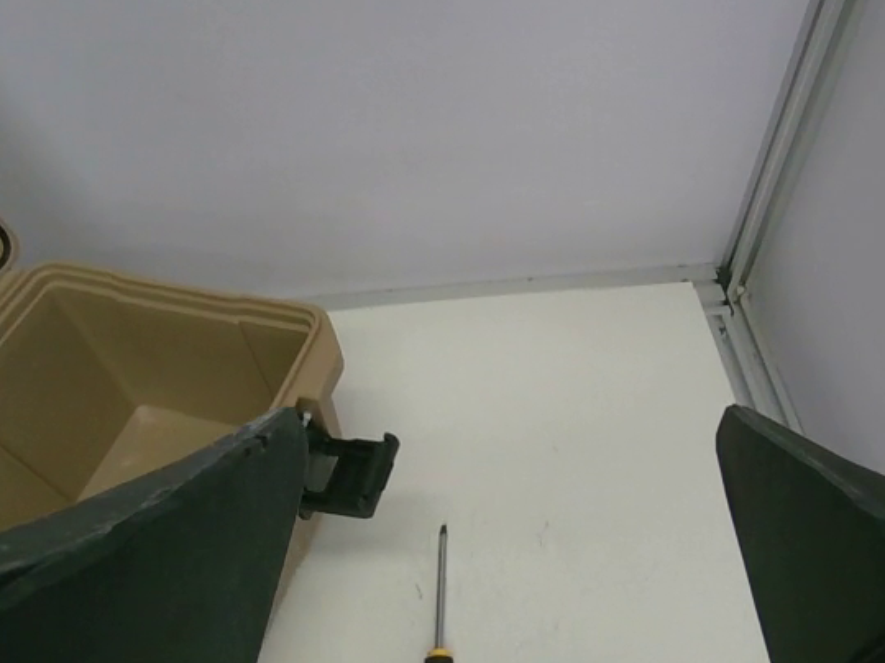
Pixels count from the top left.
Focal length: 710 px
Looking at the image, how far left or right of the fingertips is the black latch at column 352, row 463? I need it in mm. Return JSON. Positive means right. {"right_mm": -106}
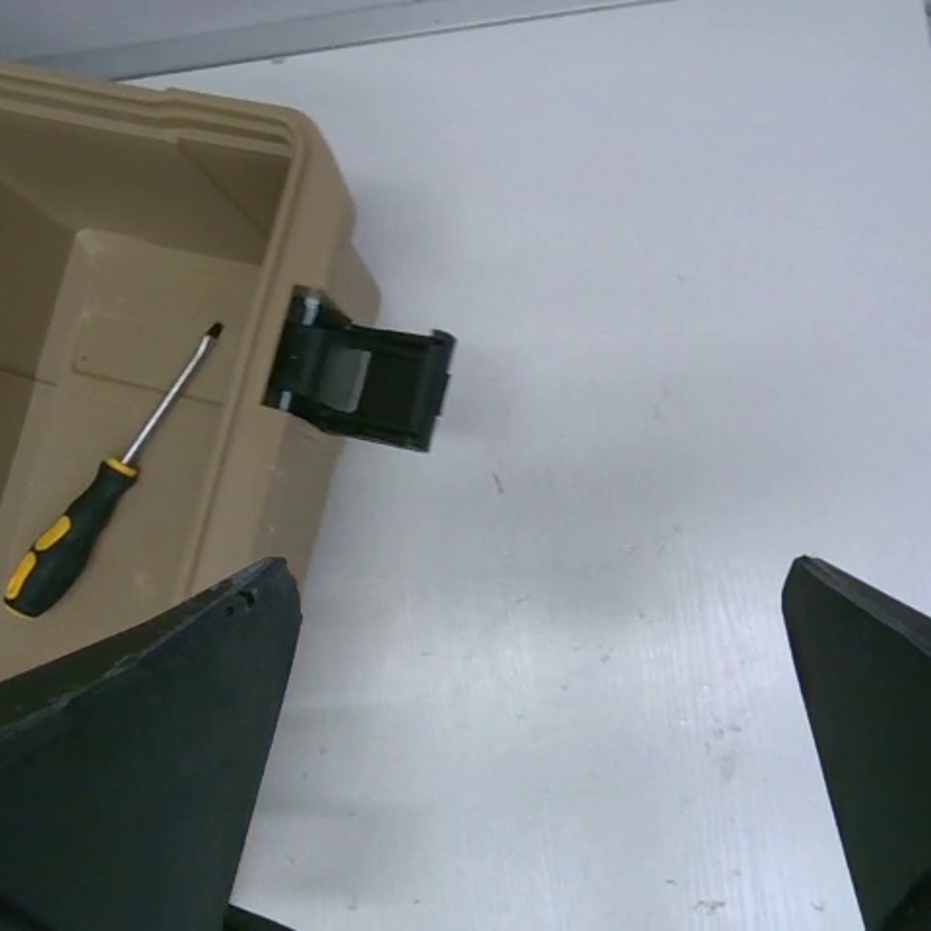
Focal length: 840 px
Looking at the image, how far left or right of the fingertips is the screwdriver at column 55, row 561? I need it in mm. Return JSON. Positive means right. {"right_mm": -278}
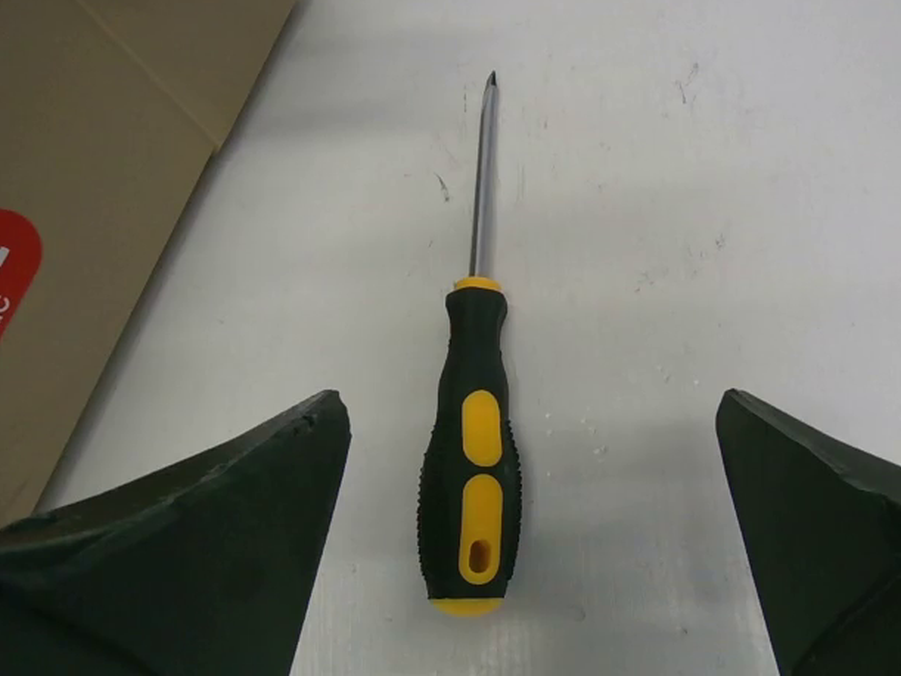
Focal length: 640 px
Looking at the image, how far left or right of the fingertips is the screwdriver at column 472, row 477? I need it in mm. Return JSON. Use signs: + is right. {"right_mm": -18}
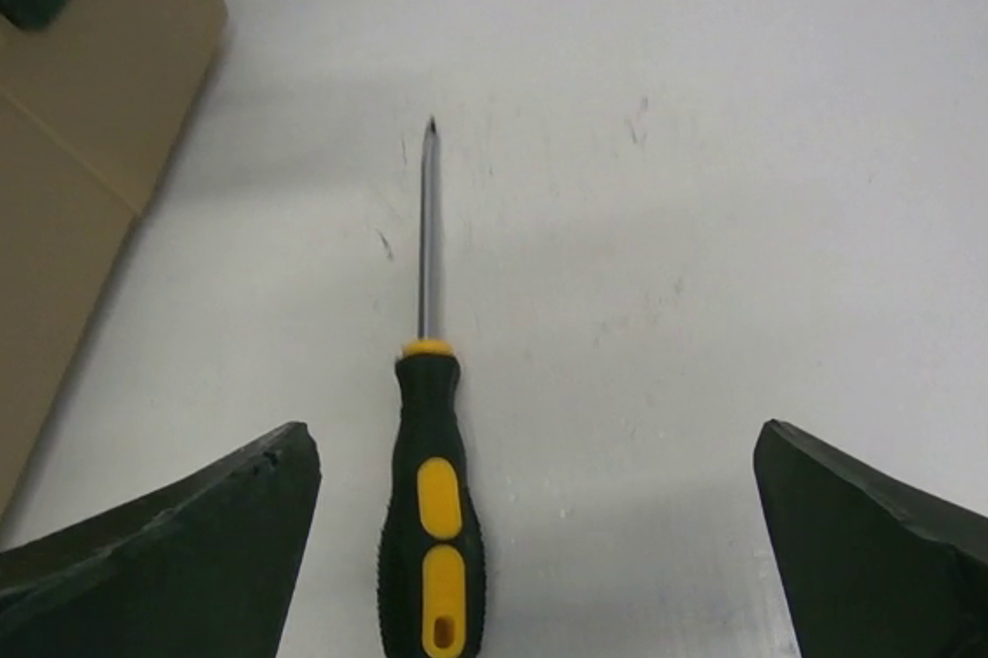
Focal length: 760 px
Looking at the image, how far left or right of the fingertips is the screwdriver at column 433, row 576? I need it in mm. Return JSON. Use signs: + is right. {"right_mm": -29}
